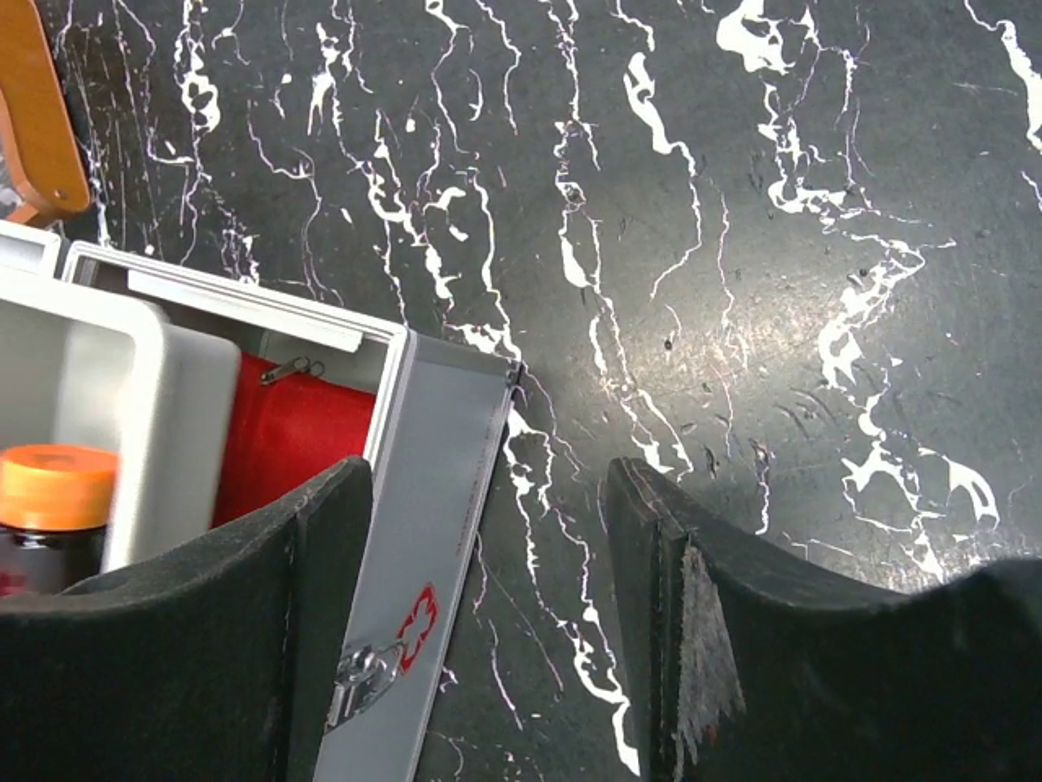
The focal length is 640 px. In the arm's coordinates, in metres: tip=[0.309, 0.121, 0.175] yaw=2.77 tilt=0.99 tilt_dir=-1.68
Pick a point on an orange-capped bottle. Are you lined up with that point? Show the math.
Orange-capped bottle: at (56, 487)
Spot straight below the gripper: (621, 453)
Offset right in the picture ≈ -0.111 m
Offset up in the picture ≈ -0.007 m
Picture right, in the arm's axes = (cos(yaw), sin(yaw)) = (cos(2.77), sin(2.77)) = (-0.932, 0.363)
Picture up, in the arm's axes = (-sin(yaw), cos(yaw)) = (-0.363, -0.932)
Move = offset right × picture right + offset up × picture up = -0.111 × (-0.932, 0.363) + (-0.007) × (-0.363, -0.932) = (0.106, -0.034) m
Target = tip + move = (0.309, 0.121) + (0.106, -0.034) = (0.415, 0.087) m
Distance to move = √(0.106² + (-0.034)²) = 0.111 m
Lined up (within 0.02 m)? 0.111 ≥ 0.02, so no
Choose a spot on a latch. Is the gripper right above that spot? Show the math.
Latch: at (367, 667)
Spot straight below the gripper: (621, 453)
Offset right in the picture ≈ -0.075 m
Offset up in the picture ≈ -0.077 m
Picture right, in the arm's axes = (cos(yaw), sin(yaw)) = (cos(2.77), sin(2.77)) = (-0.932, 0.363)
Picture up, in the arm's axes = (-sin(yaw), cos(yaw)) = (-0.363, -0.932)
Move = offset right × picture right + offset up × picture up = -0.075 × (-0.932, 0.363) + (-0.077) × (-0.363, -0.932) = (0.098, 0.045) m
Target = tip + move = (0.309, 0.121) + (0.098, 0.045) = (0.407, 0.166) m
Distance to move = √(0.098² + 0.045²) = 0.108 m
Lined up (within 0.02 m)? 0.108 ≥ 0.02, so no
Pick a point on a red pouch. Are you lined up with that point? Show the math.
Red pouch: at (298, 424)
Spot straight below the gripper: (621, 453)
Offset right in the picture ≈ -0.154 m
Offset up in the picture ≈ 0.013 m
Picture right, in the arm's axes = (cos(yaw), sin(yaw)) = (cos(2.77), sin(2.77)) = (-0.932, 0.363)
Picture up, in the arm's axes = (-sin(yaw), cos(yaw)) = (-0.363, -0.932)
Move = offset right × picture right + offset up × picture up = -0.154 × (-0.932, 0.363) + 0.013 × (-0.363, -0.932) = (0.139, -0.068) m
Target = tip + move = (0.309, 0.121) + (0.139, -0.068) = (0.448, 0.053) m
Distance to move = √(0.139² + (-0.068)²) = 0.155 m
Lined up (within 0.02 m)? 0.155 ≥ 0.02, so no
